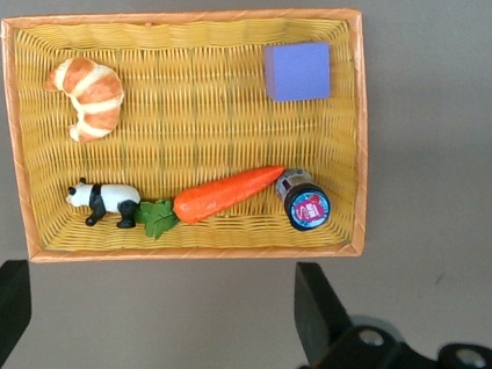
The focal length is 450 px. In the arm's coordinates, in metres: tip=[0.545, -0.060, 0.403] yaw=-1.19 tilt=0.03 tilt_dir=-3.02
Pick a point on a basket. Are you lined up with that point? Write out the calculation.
Basket: at (201, 122)
Going straight down, the gripper lands at: (184, 132)
Error right in the image ≈ 0.021 m
Error up in the image ≈ 0.011 m
Image right, in the arm's axes = (cos(yaw), sin(yaw)) = (cos(-1.19), sin(-1.19)) = (0.372, -0.928)
Image up, in the arm's axes = (-sin(yaw), cos(yaw)) = (0.928, 0.372)
Move = error right * image right + error up * image up = 0.021 * (0.372, -0.928) + 0.011 * (0.928, 0.372) = (0.018, -0.015) m
Target = tip + move = (0.545, -0.060) + (0.018, -0.015) = (0.563, -0.075) m
Length of the move = sqrt(0.018^2 + (-0.015)^2) = 0.023 m
Lined up (within 0.02 m)? 0.023 >= 0.02, so no
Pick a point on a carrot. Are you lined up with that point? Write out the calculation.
Carrot: at (201, 201)
Going straight down, the gripper lands at: (184, 132)
Error right in the image ≈ 0.018 m
Error up in the image ≈ -0.081 m
Image right, in the arm's axes = (cos(yaw), sin(yaw)) = (cos(-1.19), sin(-1.19)) = (0.372, -0.928)
Image up, in the arm's axes = (-sin(yaw), cos(yaw)) = (0.928, 0.372)
Move = error right * image right + error up * image up = 0.018 * (0.372, -0.928) + (-0.081) * (0.928, 0.372) = (-0.068, -0.047) m
Target = tip + move = (0.545, -0.060) + (-0.068, -0.047) = (0.477, -0.107) m
Length of the move = sqrt((-0.068)^2 + (-0.047)^2) = 0.083 m
Lined up (within 0.02 m)? 0.083 >= 0.02, so no
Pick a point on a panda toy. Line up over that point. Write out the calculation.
Panda toy: at (108, 197)
Going straight down, the gripper lands at: (184, 132)
Error right in the image ≈ -0.094 m
Error up in the image ≈ -0.076 m
Image right, in the arm's axes = (cos(yaw), sin(yaw)) = (cos(-1.19), sin(-1.19)) = (0.372, -0.928)
Image up, in the arm's axes = (-sin(yaw), cos(yaw)) = (0.928, 0.372)
Move = error right * image right + error up * image up = -0.094 * (0.372, -0.928) + (-0.076) * (0.928, 0.372) = (-0.105, 0.059) m
Target = tip + move = (0.545, -0.060) + (-0.105, 0.059) = (0.440, -0.001) m
Length of the move = sqrt((-0.105)^2 + 0.059^2) = 0.120 m
Lined up before moving (within 0.02 m)? 0.120 >= 0.02, so no
